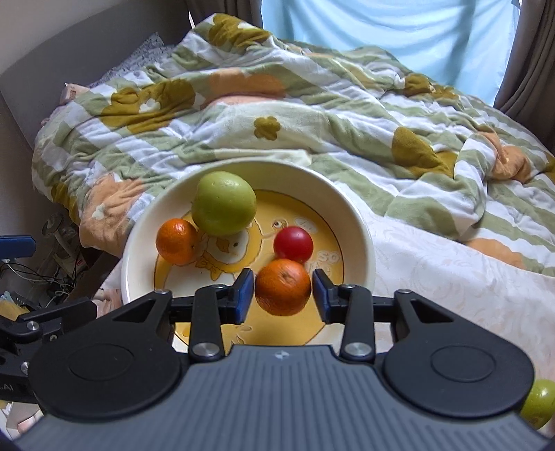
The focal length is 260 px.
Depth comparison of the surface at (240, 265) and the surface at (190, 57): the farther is the surface at (190, 57).
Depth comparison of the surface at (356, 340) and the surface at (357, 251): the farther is the surface at (357, 251).
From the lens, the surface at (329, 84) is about 26.8 inches away.
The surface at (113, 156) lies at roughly 23.2 inches from the camera.
